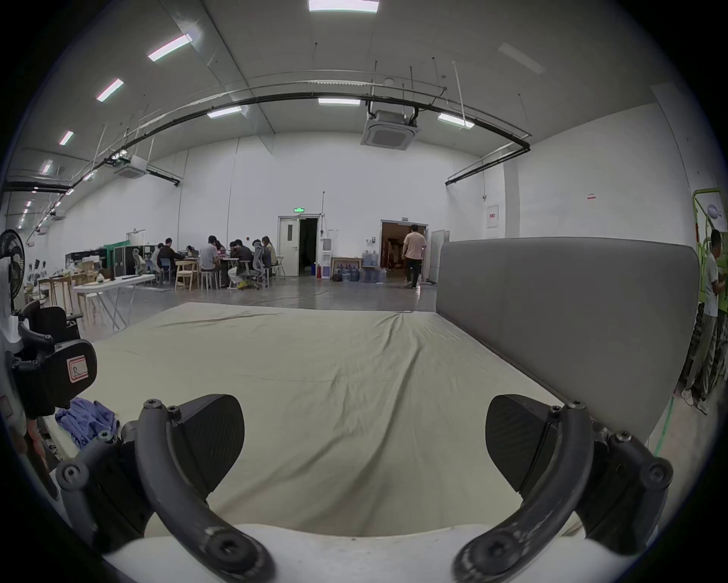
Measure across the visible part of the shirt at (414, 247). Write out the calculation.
Physical span ≈ 82.0 cm
Endpoints: (414, 259), (415, 231)
Apparent span = √((415 - 414)² + (259 - 231)²) = 28 px
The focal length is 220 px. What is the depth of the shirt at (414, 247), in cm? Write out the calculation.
Distance from the camera = focal length · physical span / apparent span = 220 · 82.0 / 28 = 644.3 cm
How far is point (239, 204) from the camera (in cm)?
635.3
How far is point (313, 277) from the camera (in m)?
7.148
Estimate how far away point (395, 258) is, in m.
8.132
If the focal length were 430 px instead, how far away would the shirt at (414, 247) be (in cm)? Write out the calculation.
Distance from the camera = focal length · physical span / apparent span = 430 · 82.0 / 28 = 1259.3 cm
